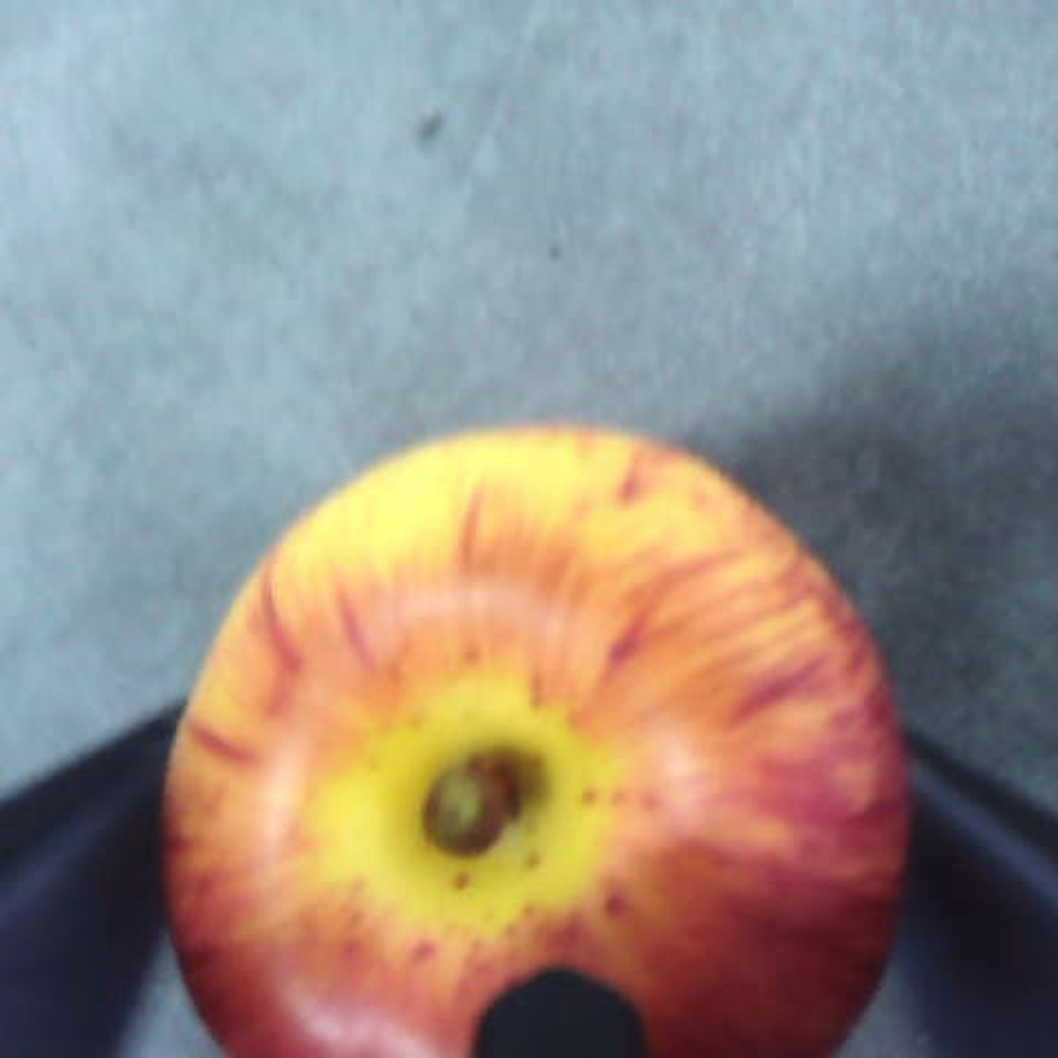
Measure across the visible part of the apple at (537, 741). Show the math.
Actual size ≈ 6.1 cm
Edge pixels: (177, 741), (900, 741)
Apparent size = 900 − 177 = 723 px
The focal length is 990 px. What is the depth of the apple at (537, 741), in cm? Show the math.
Distance from the camera = focal length × actual size / apparent size = 990 × 6.1 / 723 = 8.4 cm
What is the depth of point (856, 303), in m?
0.142
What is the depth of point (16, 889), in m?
0.082
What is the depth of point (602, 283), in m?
0.145
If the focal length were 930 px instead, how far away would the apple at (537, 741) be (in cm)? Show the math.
Distance from the camera = focal length × actual size / apparent size = 930 × 6.1 / 723 = 7.8 cm
